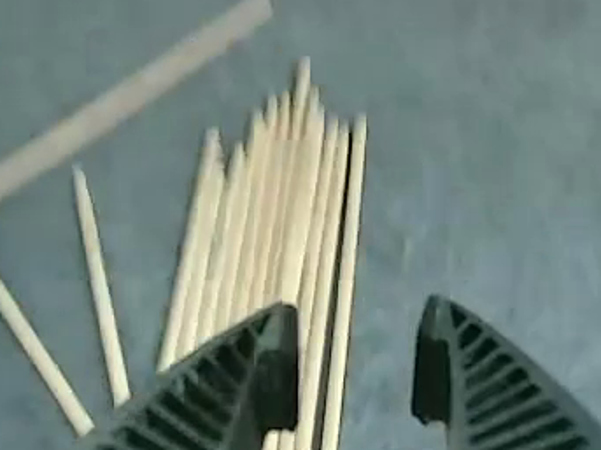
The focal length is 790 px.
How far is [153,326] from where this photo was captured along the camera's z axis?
0.313 metres

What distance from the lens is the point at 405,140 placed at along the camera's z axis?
0.369m

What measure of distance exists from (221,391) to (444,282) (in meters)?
0.237

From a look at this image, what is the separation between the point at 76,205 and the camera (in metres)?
0.336

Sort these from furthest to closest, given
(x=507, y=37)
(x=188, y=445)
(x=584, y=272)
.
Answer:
(x=507, y=37) → (x=584, y=272) → (x=188, y=445)

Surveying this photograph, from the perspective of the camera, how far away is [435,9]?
414 mm

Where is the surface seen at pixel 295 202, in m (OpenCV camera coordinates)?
(-0.002, -0.010, 0.342)

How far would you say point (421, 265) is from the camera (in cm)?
33.8

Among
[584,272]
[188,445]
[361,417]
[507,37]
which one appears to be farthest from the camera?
[507,37]

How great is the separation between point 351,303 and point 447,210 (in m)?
0.065

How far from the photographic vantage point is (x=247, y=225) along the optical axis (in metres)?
0.337

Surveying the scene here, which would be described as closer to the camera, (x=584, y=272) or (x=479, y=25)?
(x=584, y=272)

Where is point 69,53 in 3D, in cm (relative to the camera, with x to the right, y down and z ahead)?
(-10.8, -8.0, 37.4)

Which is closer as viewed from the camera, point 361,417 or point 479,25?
point 361,417

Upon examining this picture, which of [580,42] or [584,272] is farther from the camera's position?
[580,42]

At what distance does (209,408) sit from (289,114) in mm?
275

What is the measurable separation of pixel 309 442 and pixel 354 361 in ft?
0.120

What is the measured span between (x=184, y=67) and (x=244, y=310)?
12.8cm

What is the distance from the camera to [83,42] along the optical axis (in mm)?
377

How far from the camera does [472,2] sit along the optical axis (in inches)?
16.49

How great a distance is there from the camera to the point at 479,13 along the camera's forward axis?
0.416 m

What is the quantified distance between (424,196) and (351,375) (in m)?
0.091

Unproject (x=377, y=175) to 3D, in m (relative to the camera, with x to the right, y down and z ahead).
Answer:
(0.035, -0.022, 0.357)
